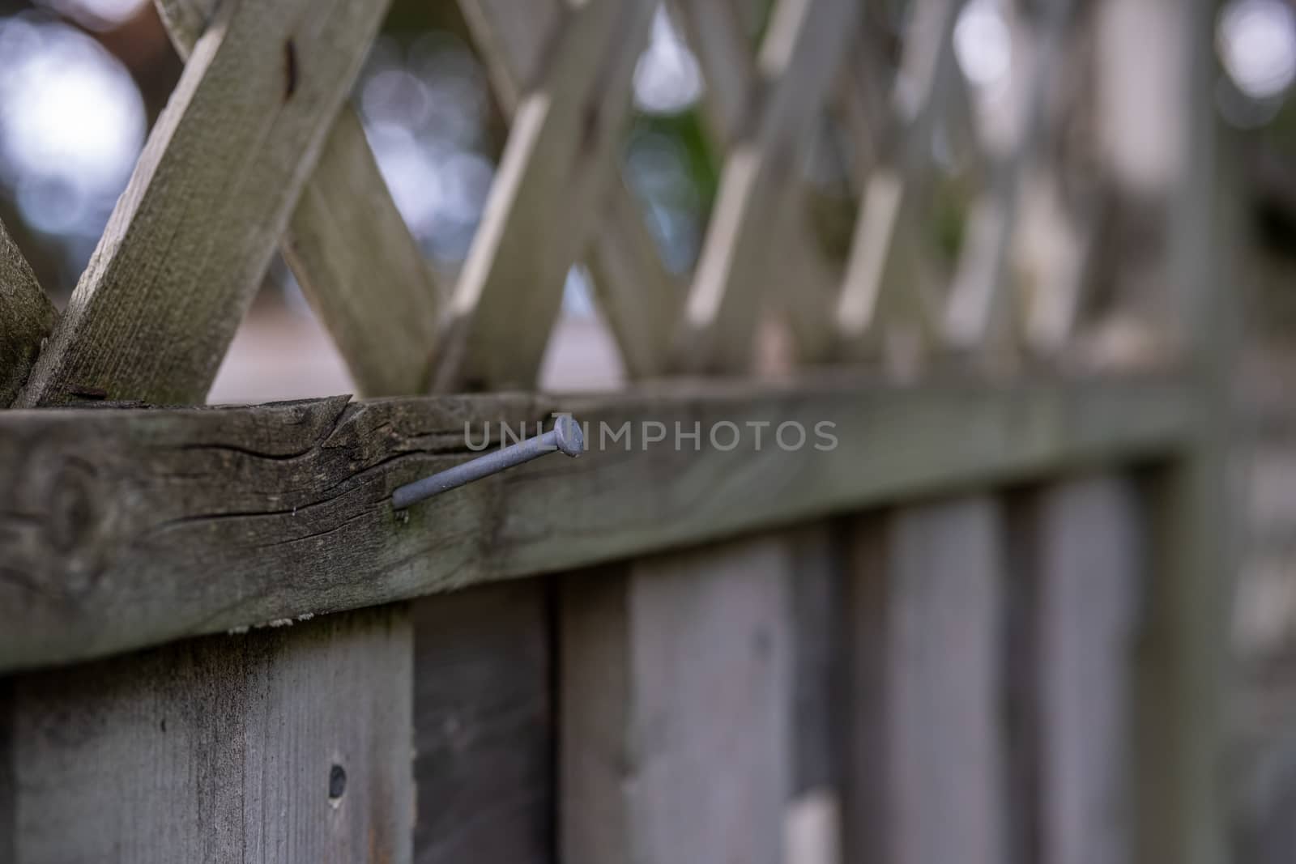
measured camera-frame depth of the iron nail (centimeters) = 28.3
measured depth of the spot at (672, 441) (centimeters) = 36.7
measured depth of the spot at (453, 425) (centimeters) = 30.2
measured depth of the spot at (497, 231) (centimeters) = 34.7
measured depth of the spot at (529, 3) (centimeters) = 35.7
